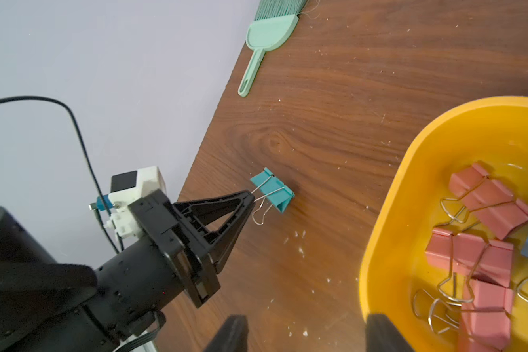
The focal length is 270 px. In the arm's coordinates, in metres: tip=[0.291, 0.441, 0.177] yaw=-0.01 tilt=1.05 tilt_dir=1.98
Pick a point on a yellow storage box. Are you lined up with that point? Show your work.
Yellow storage box: at (391, 210)
Where the gripper would land if lowered vertically: (401, 326)
Error right in the picture ≈ 0.014 m, after correcting for the viewing angle (in raw pixels, the point is left of the landing spot)
Error up in the picture ≈ 0.068 m
Picture right, in the arm's axes = (cos(yaw), sin(yaw)) = (cos(-0.01), sin(-0.01)) = (1.000, -0.010)
Picture up, in the arm's axes = (-sin(yaw), cos(yaw)) = (0.010, 1.000)
Move = error right · picture right + error up · picture up = 0.014 · (1.000, -0.010) + 0.068 · (0.010, 1.000) = (0.015, 0.068) m
New position = tip + move = (0.291, 0.441) + (0.015, 0.068) = (0.306, 0.509) m
Distance to move = √(0.015² + 0.068²) = 0.070 m
Lined up (within 0.02 m)? 0.070 ≥ 0.02, so no
